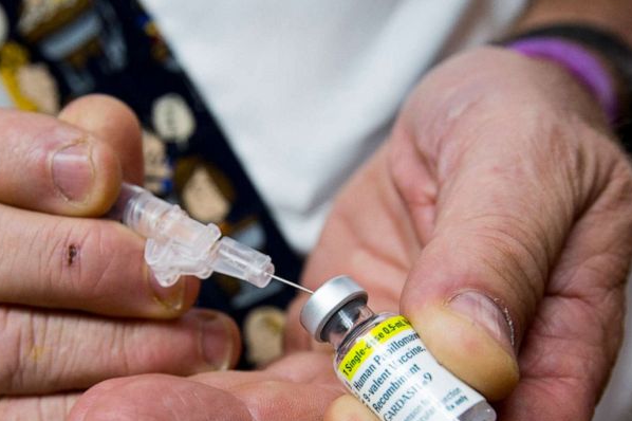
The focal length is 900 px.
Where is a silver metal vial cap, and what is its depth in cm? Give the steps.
Pixel: (329, 303)
Edge pixels: (303, 326), (354, 280)
Size in pixels = sqrt((354 - 303)^2 + (326 - 280)^2) = 69 px
True size: about 1.3 cm
Distance from the camera = focal length * true size / size in pixels = 900 * 1.3 / 69 = 17.0 cm
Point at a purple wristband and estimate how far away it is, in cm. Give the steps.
Pixel: (575, 67)
Edge pixels: (517, 39), (616, 96)
Size in pixels = sqrt((616 - 517)^2 + (96 - 39)^2) = 114 px
True size: about 2.9 cm
Distance from the camera = focal length * true size / size in pixels = 900 * 2.9 / 114 = 22.9 cm
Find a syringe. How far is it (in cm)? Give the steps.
Pixel: (188, 243)
Edge pixels: (114, 207), (309, 292)
Size in pixels = sqrt((309 - 114)^2 + (292 - 207)^2) = 213 px
True size: about 4.5 cm
Distance from the camera = focal length * true size / size in pixels = 900 * 4.5 / 213 = 19.0 cm
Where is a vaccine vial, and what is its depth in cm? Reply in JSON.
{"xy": [397, 377], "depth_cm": 15.6}
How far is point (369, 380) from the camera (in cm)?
16.1
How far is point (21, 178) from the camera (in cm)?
18.4
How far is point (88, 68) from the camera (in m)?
0.244
